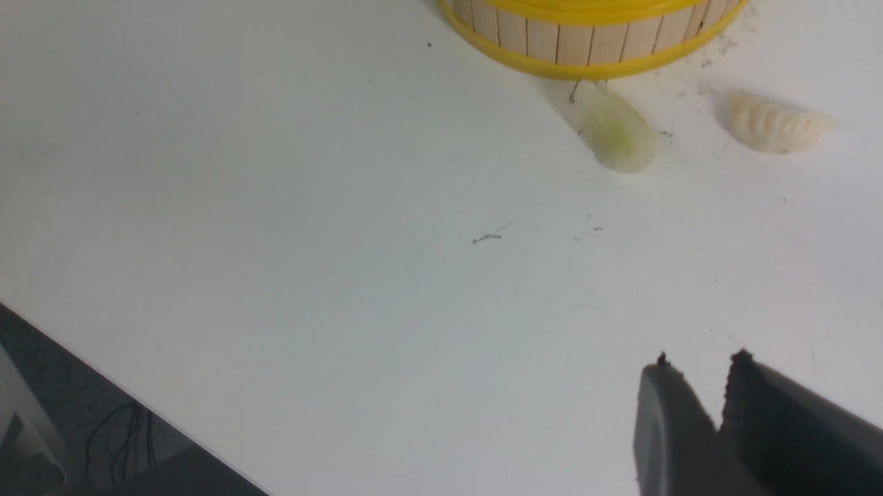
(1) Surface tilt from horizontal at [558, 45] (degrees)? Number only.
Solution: 88
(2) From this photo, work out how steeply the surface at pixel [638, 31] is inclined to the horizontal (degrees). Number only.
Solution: 85
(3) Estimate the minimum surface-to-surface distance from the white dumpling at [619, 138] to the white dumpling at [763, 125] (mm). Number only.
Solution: 44
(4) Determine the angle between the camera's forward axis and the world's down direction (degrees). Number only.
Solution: 20
